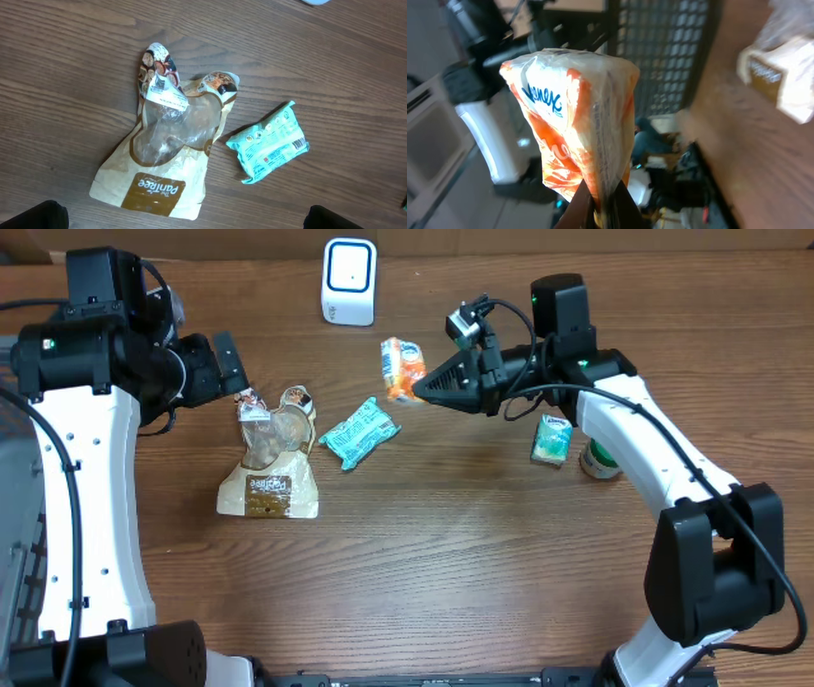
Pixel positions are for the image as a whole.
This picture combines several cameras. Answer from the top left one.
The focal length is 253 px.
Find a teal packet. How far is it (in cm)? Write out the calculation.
Pixel: (268, 142)
Endpoints: (256, 123), (282, 164)
Size in the image = √((282 − 256)² + (164 − 123)²) = 49 px
Actual size ≈ 7.0 cm
Depth = focal length × actual size / size in the image = 253 × 7.0 / 49 = 36.1 cm
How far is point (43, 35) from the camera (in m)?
0.315
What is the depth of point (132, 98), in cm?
33.9
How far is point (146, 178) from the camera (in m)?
0.310
